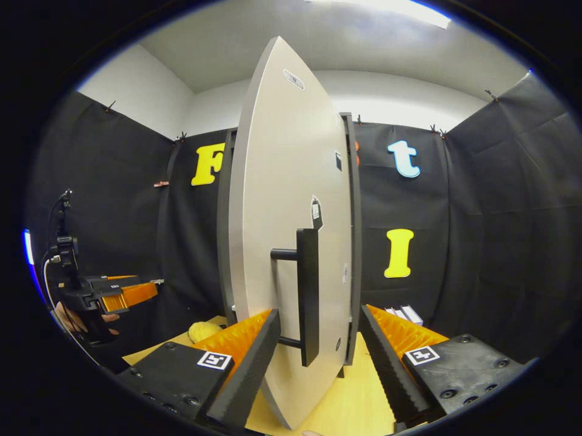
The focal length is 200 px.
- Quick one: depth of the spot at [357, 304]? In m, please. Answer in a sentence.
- Along the camera's viewing axis, the spot at [357, 304] is 0.426 m out.
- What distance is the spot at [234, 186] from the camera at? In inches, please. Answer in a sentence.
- Seen from the camera, the spot at [234, 186] lies at a depth of 5.9 in.
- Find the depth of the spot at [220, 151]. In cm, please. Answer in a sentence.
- Relative to the camera, the spot at [220, 151] sits at a depth of 124.7 cm.
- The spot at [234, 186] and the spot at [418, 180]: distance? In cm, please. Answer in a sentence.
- The direct distance between the spot at [234, 186] and the spot at [418, 180] works out to 117.0 cm.
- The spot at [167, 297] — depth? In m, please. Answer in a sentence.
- The spot at [167, 297] appears at a camera distance of 1.060 m.
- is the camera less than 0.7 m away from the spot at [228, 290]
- Yes
